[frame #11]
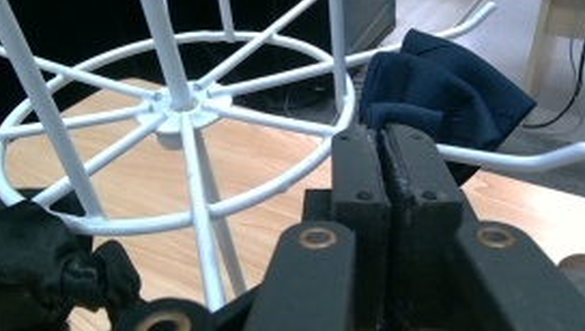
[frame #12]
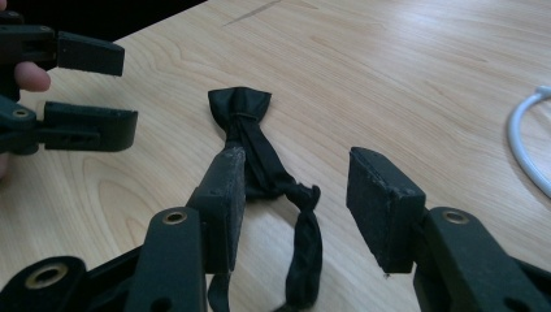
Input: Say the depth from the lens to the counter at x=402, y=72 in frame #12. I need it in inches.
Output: roughly 9 in
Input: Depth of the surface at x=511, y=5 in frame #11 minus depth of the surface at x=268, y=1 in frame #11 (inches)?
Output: roughly 36 in
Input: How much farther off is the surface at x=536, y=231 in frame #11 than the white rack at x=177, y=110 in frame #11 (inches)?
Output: roughly 8 in
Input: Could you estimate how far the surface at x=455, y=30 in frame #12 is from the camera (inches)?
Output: roughly 11 in
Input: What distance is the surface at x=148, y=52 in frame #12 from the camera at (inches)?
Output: roughly 11 in
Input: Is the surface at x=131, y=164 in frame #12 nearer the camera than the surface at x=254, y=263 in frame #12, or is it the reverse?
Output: the surface at x=254, y=263 in frame #12
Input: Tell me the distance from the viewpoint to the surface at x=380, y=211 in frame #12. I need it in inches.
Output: roughly 3 in
